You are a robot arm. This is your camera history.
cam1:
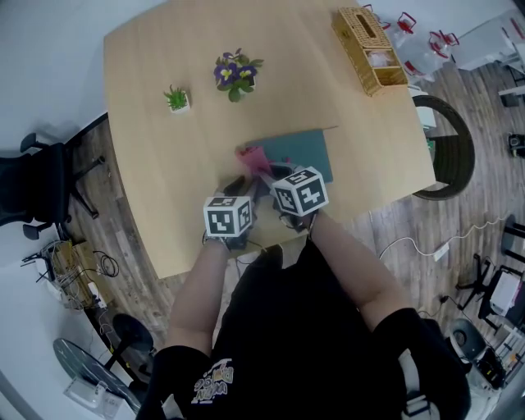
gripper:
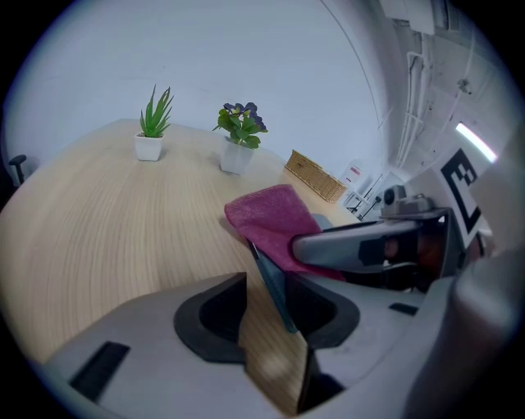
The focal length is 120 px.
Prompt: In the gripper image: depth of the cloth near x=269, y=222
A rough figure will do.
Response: 12 cm

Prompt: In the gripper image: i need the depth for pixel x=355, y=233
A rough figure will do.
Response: 8 cm

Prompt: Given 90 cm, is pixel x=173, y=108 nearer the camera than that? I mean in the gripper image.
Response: Yes

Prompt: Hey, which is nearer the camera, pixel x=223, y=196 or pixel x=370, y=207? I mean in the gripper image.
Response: Pixel x=223, y=196

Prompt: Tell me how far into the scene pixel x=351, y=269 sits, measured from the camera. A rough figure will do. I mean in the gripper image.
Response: 8 cm

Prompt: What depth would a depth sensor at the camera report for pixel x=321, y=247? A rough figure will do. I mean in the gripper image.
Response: 9 cm

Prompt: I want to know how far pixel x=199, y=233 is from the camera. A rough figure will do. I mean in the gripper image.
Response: 13 cm

